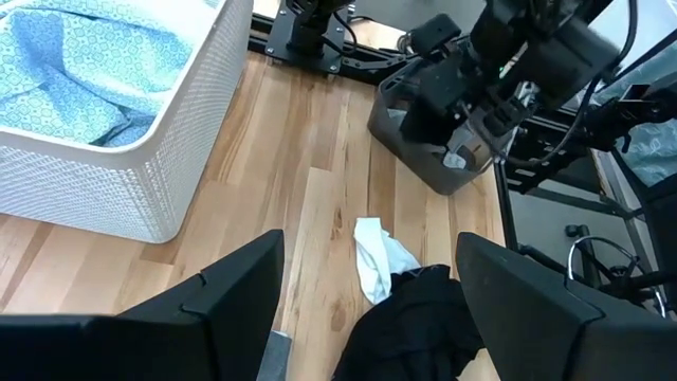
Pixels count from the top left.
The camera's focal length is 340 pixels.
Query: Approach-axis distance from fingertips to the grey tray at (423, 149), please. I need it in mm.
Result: 411 mm
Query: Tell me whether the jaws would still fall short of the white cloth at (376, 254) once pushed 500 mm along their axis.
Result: no
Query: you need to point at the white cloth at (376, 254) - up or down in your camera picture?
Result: down
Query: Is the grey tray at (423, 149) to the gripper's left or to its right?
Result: right
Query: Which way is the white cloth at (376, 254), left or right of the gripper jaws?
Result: right
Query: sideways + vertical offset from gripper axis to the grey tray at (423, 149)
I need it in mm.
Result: 112 mm to the right, then 58 mm down
